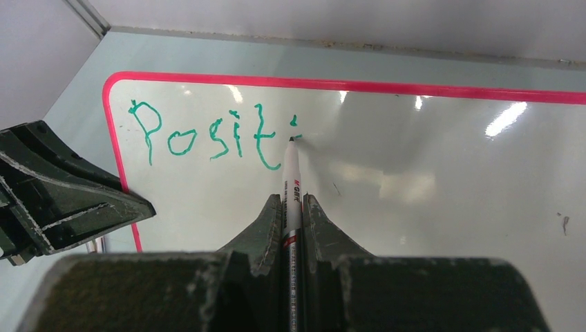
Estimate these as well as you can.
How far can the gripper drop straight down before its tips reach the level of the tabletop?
24 centimetres
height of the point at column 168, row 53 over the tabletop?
0 centimetres
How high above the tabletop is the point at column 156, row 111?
22 centimetres
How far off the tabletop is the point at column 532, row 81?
0 centimetres
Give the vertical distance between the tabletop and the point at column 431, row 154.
20 centimetres
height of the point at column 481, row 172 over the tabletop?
19 centimetres
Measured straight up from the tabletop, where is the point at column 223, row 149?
21 centimetres
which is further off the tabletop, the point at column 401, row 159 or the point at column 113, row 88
The point at column 113, row 88
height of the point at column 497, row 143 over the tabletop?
21 centimetres
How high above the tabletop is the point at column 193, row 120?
22 centimetres
